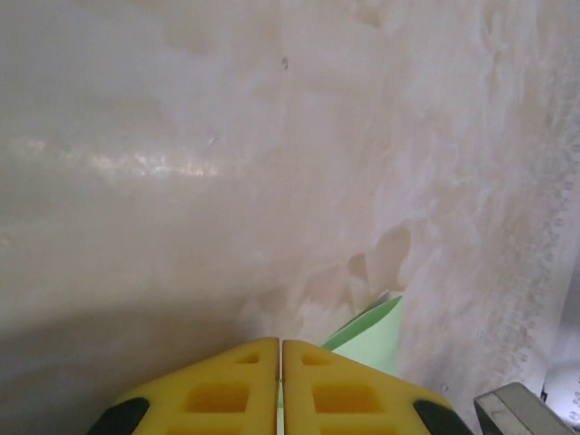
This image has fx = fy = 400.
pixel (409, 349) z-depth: 172 millimetres
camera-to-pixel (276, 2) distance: 79 millimetres
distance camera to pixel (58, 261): 59 millimetres
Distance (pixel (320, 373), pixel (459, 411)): 237 millimetres
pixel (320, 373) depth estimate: 74 millimetres
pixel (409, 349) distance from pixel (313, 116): 121 millimetres
